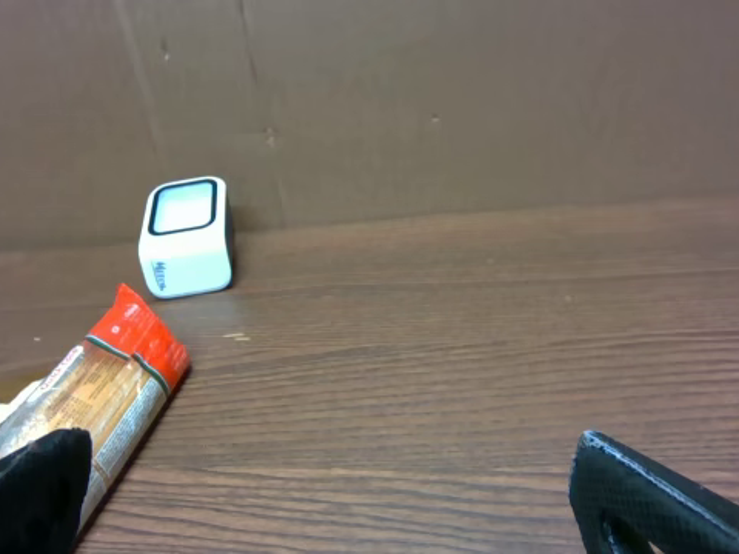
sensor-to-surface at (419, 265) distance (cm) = 51.9
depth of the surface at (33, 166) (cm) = 62.6
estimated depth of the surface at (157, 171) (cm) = 61.9
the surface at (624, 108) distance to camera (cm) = 55.2
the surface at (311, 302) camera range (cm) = 47.5
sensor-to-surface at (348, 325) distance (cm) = 43.5
